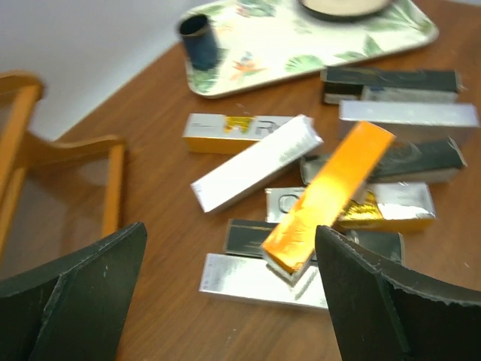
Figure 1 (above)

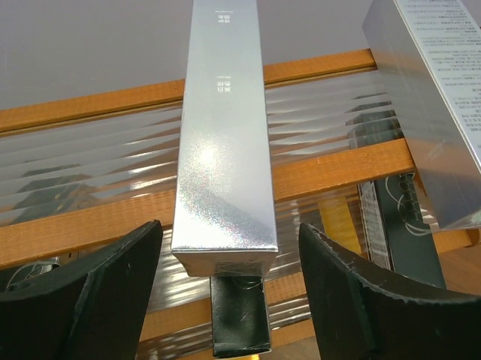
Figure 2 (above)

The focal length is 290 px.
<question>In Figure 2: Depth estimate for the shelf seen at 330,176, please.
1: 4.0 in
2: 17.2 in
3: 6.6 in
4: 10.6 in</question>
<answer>3</answer>
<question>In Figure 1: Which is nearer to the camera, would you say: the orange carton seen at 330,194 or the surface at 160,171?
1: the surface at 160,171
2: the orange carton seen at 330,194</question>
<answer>2</answer>
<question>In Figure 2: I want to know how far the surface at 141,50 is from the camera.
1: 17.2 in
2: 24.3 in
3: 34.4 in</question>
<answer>1</answer>
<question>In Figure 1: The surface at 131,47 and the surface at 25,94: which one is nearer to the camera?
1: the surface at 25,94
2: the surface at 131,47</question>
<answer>1</answer>
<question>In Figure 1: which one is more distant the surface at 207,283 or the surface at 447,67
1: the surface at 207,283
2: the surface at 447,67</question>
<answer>2</answer>
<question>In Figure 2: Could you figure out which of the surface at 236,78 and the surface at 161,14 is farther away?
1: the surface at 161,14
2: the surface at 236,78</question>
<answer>1</answer>
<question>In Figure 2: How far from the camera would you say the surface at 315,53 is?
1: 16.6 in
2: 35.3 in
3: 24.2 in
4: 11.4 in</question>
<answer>1</answer>
